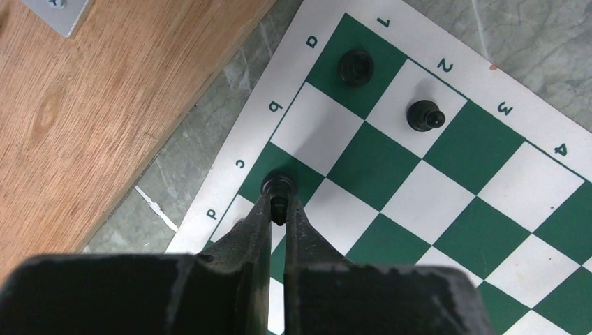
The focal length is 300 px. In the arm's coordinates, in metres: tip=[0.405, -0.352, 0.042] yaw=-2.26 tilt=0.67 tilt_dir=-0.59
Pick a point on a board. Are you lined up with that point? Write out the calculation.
Board: at (463, 195)
Going straight down, the gripper lands at: (288, 190)
Gap right in the picture ≈ 0.095 m
Gap up in the picture ≈ 0.001 m
Picture right, in the arm's axes = (cos(yaw), sin(yaw)) = (cos(-2.26), sin(-2.26)) = (-0.636, -0.772)
Picture up, in the arm's axes = (-sin(yaw), cos(yaw)) = (0.772, -0.636)
Move = gap right × picture right + gap up × picture up = 0.095 × (-0.636, -0.772) + 0.001 × (0.772, -0.636) = (-0.060, -0.074) m
Target = tip + move = (0.405, -0.352) + (-0.060, -0.074) = (0.345, -0.426) m
Distance to move = √((-0.060)² + (-0.074)²) = 0.095 m
Lined up (within 0.02 m)? 0.095 ≥ 0.02, so no
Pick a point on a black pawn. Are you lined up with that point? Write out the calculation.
Black pawn: at (426, 118)
Going straight down, the gripper lands at: (288, 190)
Gap right in the picture ≈ 0.066 m
Gap up in the picture ≈ 0.043 m
Picture right, in the arm's axes = (cos(yaw), sin(yaw)) = (cos(-2.26), sin(-2.26)) = (-0.636, -0.772)
Picture up, in the arm's axes = (-sin(yaw), cos(yaw)) = (0.772, -0.636)
Move = gap right × picture right + gap up × picture up = 0.066 × (-0.636, -0.772) + 0.043 × (0.772, -0.636) = (-0.009, -0.078) m
Target = tip + move = (0.405, -0.352) + (-0.009, -0.078) = (0.396, -0.430) m
Distance to move = √((-0.009)² + (-0.078)²) = 0.079 m
Lined up (within 0.02 m)? 0.079 ≥ 0.02, so no
